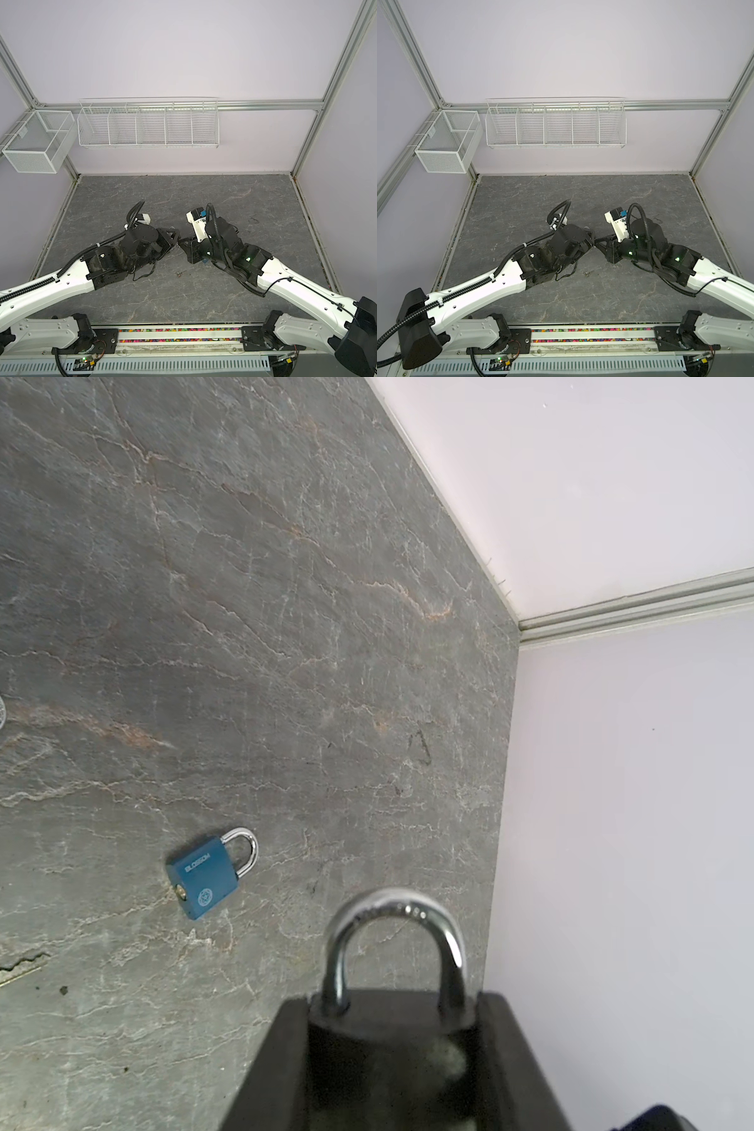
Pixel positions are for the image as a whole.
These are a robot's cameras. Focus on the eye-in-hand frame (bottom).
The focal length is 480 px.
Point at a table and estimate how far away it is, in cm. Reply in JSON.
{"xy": [133, 555], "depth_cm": 29.0}
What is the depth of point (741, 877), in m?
0.57
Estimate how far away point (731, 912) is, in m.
0.57
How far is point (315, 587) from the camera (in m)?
0.41
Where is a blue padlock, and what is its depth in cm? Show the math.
Position in the image: (208, 877)
Endpoints: (203, 845), (230, 892)
Apparent size = √((230 − 203)² + (892 − 845)²) = 54 px
Actual size ≈ 3.5 cm
Distance = focal length × actual size / apparent size = 480 × 3.5 / 54 = 31.1 cm
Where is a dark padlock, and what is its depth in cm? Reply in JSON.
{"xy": [385, 1066], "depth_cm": 7.7}
